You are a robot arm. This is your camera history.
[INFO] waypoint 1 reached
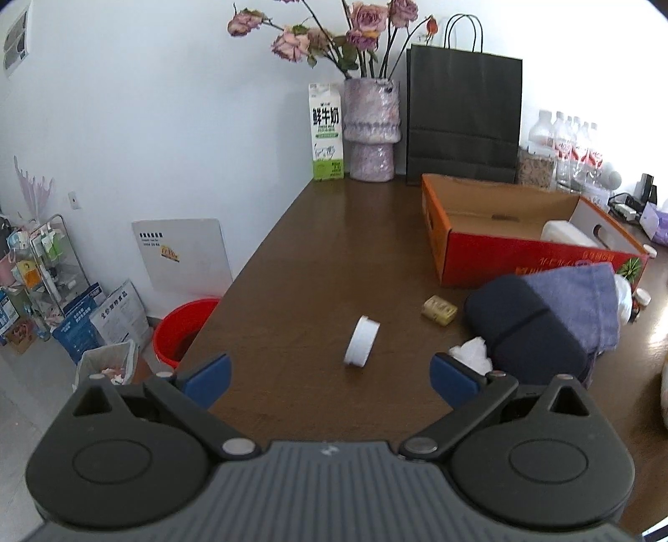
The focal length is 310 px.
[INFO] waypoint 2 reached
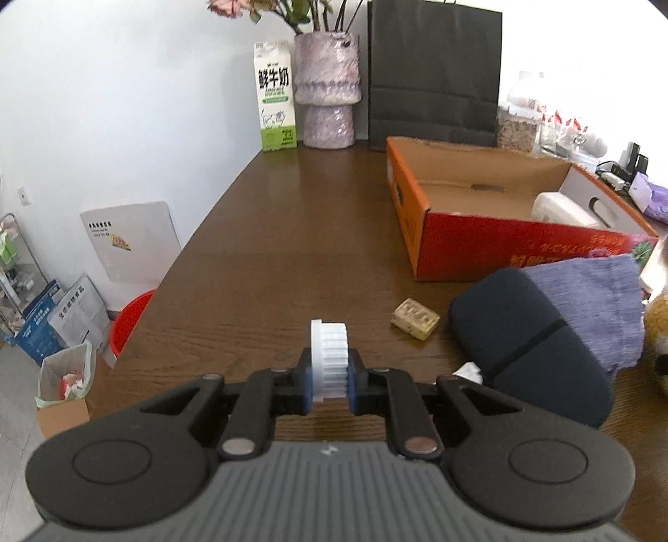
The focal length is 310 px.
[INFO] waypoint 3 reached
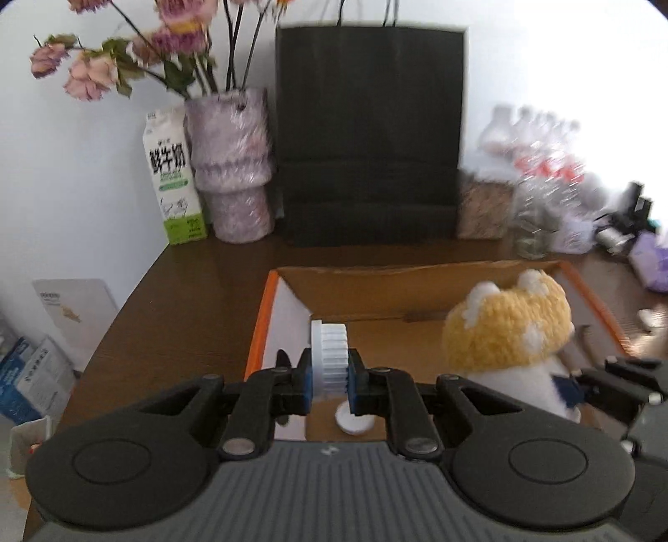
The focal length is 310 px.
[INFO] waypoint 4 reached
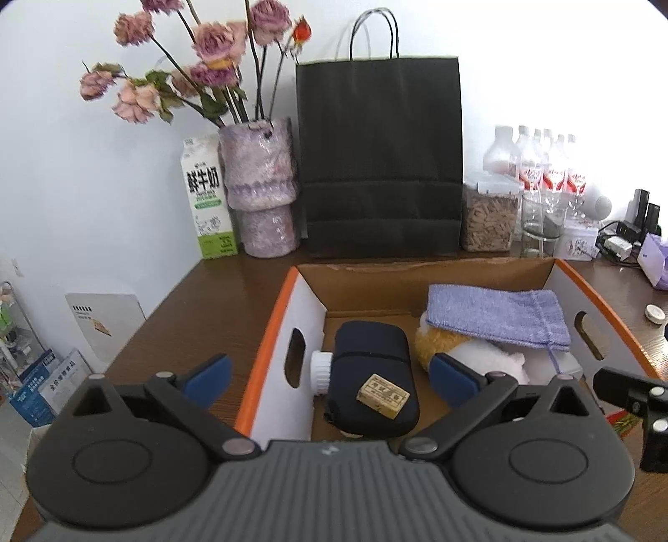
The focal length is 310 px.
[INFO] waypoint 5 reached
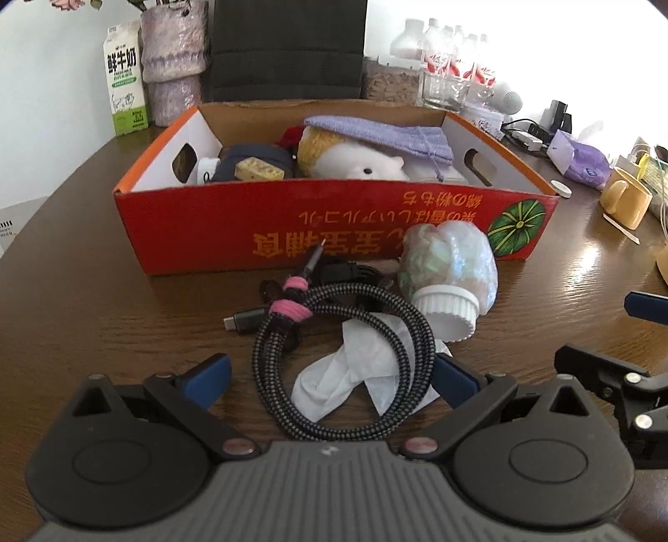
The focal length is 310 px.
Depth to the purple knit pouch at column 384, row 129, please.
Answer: 30.7 cm
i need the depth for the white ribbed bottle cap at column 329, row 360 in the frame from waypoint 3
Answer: 13.1 cm
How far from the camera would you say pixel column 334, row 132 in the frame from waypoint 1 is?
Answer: 65.7 cm
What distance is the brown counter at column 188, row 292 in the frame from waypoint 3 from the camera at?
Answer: 39.5 cm
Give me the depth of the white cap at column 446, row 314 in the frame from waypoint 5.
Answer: 15.3 cm
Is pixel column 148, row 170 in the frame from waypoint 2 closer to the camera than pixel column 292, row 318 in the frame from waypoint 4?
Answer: no
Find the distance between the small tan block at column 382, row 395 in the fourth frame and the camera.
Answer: 20.5 cm
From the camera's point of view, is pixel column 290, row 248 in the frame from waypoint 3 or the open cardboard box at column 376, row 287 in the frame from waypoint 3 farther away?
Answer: pixel column 290, row 248 in the frame from waypoint 3
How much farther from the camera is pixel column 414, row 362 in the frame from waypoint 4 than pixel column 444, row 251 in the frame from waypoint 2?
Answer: 5.0 cm
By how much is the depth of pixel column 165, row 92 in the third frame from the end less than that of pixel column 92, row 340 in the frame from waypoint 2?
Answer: 60.4 cm
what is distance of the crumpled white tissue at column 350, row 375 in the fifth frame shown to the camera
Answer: 15.5 cm
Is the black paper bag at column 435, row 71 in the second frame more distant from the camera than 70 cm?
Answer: no
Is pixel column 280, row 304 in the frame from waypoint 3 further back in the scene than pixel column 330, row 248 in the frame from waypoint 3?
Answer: no
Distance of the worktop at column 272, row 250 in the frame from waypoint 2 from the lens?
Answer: 32.3 cm
